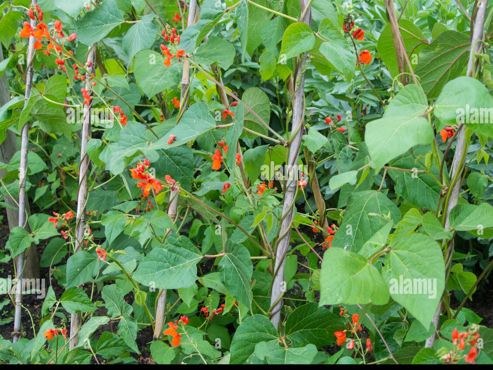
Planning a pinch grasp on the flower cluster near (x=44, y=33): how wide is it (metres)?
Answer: Around 0.063 metres across.
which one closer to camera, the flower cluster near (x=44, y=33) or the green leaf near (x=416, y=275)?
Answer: That's the green leaf.
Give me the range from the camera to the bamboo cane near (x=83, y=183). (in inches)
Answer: Maybe 43.8 inches.
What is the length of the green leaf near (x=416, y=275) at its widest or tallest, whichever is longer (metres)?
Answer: I'd say 0.112 metres.
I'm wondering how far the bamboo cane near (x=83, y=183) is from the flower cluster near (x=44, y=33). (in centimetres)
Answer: About 31.1 centimetres apart.
